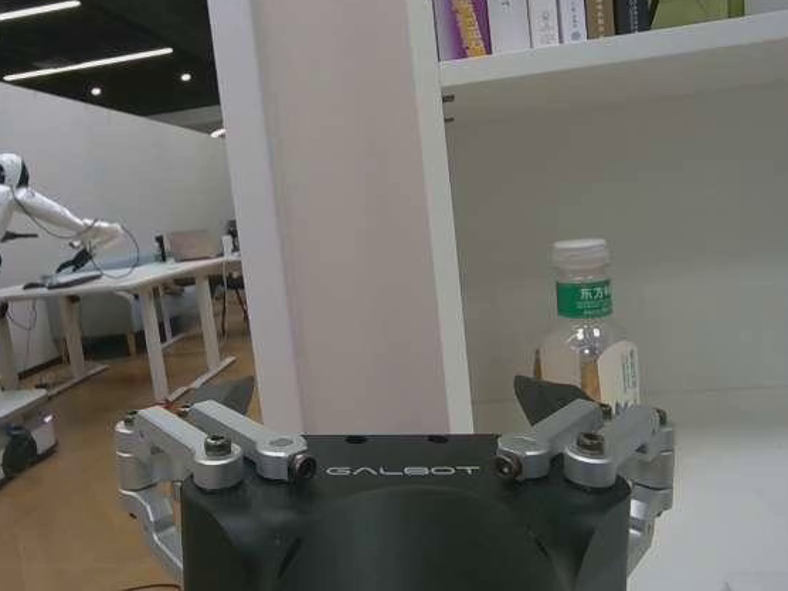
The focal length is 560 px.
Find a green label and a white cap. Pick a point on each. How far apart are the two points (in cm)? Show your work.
Green label: at (578, 301), depth ≈ 42.0 cm
White cap: at (573, 254), depth ≈ 42.0 cm
Difference in the image plane ≈ 3.6 cm
Depth difference = 42.0 - 42.0 = 0.0 cm
Distance = √(difference in the image plane² + depth difference²) = √(3.6² + 0.0²) = 3.6 cm
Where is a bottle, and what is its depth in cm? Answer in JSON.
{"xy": [586, 353], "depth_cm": 41.3}
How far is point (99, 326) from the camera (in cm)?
429.3
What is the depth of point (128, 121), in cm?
538.0
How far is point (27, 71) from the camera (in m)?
6.701
